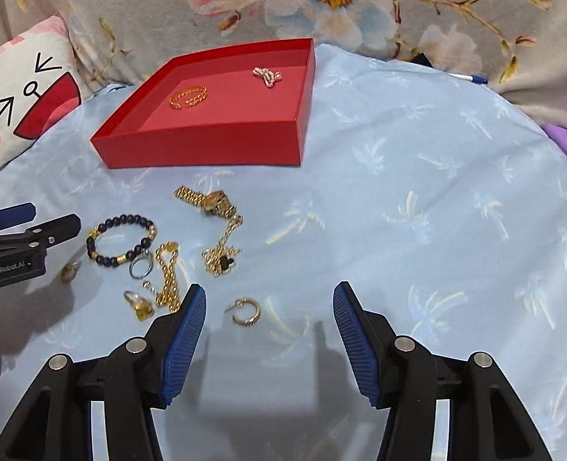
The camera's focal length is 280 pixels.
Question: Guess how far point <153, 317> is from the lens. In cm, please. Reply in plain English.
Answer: It's 16.2 centimetres away.

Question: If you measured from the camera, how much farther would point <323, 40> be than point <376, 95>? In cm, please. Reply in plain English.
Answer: Roughly 8.7 centimetres farther from the camera.

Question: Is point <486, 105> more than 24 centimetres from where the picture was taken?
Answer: Yes

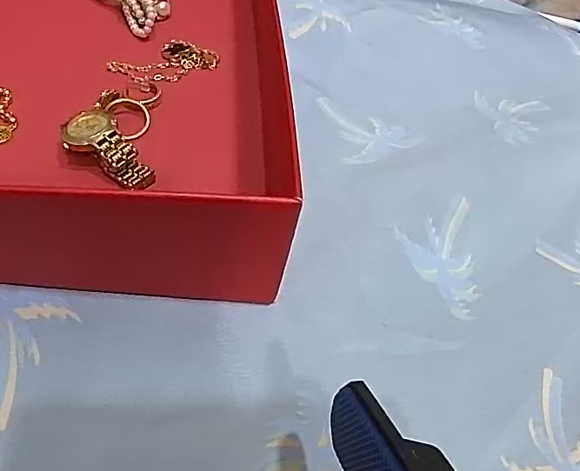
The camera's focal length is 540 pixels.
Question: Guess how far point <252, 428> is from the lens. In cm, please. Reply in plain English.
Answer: It's 14.1 centimetres away.

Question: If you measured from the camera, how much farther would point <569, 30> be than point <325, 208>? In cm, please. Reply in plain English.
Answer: Roughly 12.1 centimetres farther from the camera.

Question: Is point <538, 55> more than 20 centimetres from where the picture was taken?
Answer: Yes

